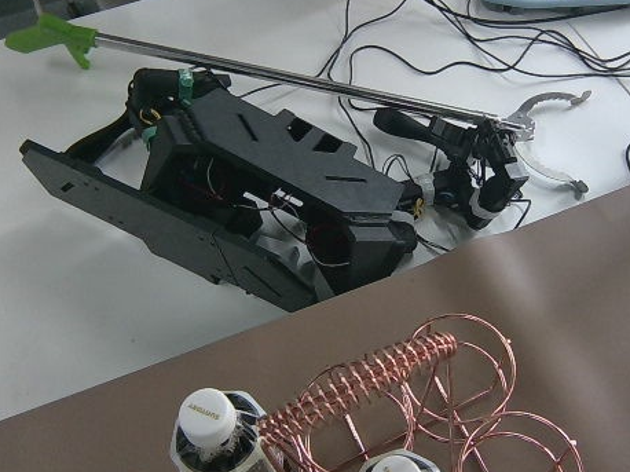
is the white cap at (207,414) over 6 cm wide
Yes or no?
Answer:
no
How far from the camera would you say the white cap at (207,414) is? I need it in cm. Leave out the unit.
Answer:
36.5
